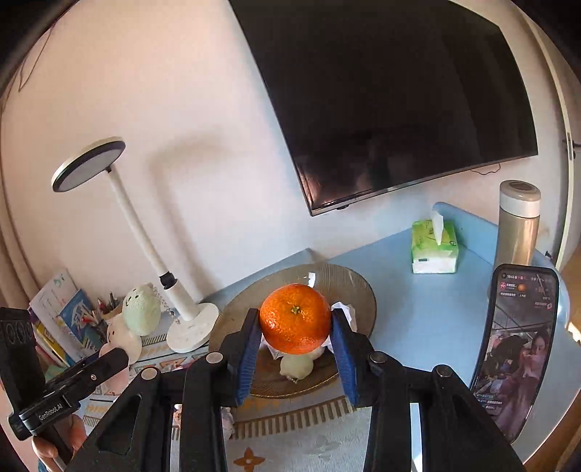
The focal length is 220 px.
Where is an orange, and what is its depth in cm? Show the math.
Position in the image: (295, 313)
Edges: (259, 318), (330, 318)
Apparent size = 330 - 259 = 71 px
Physical size ≈ 3.8 cm
Depth = focal length * physical size / apparent size = 220 * 3.8 / 71 = 11.8 cm
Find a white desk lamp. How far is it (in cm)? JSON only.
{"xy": [190, 330], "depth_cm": 46.2}
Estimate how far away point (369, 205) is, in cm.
51.8
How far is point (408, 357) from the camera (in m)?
0.27
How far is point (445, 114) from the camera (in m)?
0.33
